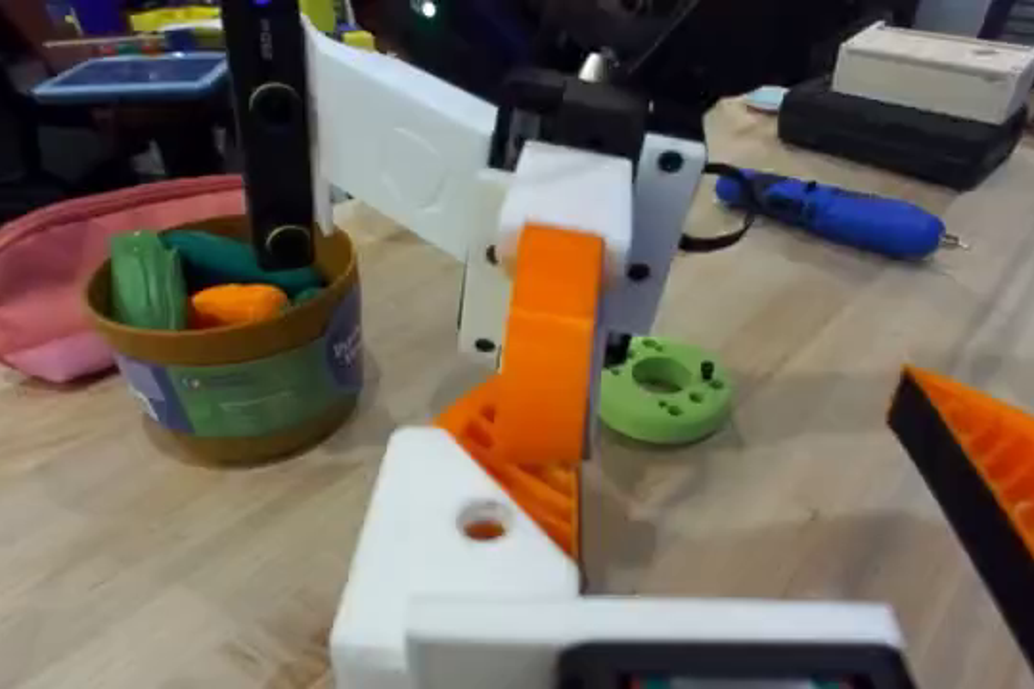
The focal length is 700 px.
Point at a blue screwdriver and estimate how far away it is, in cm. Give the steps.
Position in the image: (881, 226)
Opposite edges: (719, 180), (963, 247)
Size in pixels = sqrt((963 - 719)^2 + (247 - 180)^2) = 253 px
Actual size ≈ 22.8 cm
Depth = focal length * actual size / size in pixels = 700 * 22.8 / 253 = 63.1 cm
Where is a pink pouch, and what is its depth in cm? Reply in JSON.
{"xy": [35, 261], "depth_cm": 43.8}
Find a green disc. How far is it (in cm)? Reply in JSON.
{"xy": [665, 393], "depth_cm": 45.2}
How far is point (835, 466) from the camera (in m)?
0.41
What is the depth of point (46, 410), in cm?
43.7
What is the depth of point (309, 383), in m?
0.38
